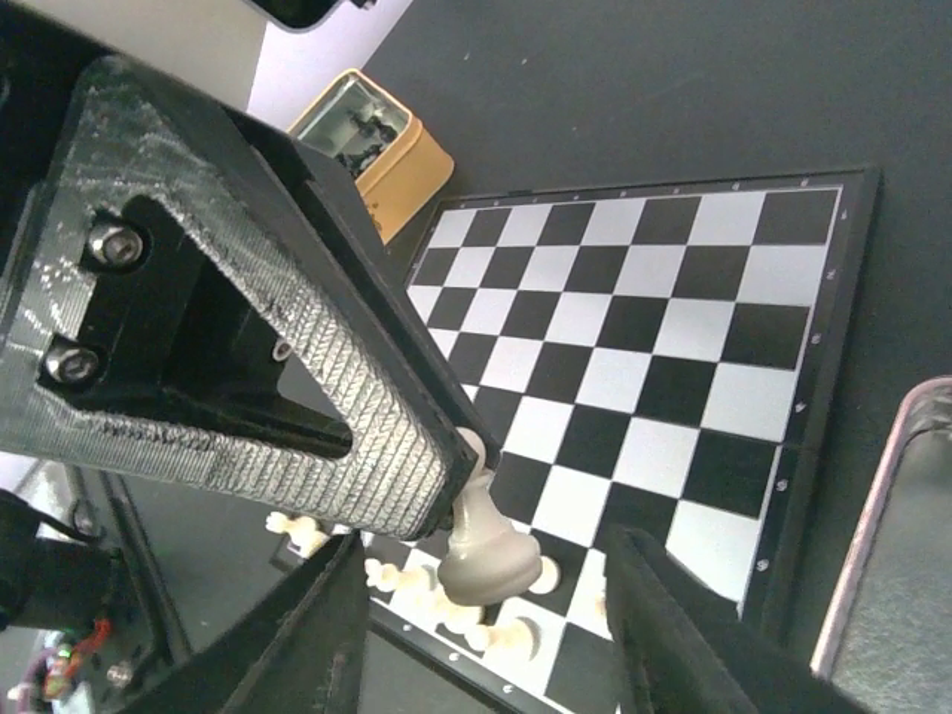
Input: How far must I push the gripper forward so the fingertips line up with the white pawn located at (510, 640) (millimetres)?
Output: Projected onto the approach axis, the distance from the fingertips to the white pawn located at (510, 640) comes to 100 millimetres.
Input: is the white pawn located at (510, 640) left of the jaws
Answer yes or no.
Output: no
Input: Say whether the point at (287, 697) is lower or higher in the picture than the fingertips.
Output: The point at (287, 697) is lower in the picture.
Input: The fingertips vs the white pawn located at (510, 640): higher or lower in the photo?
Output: In the photo, the fingertips appear higher than the white pawn located at (510, 640).
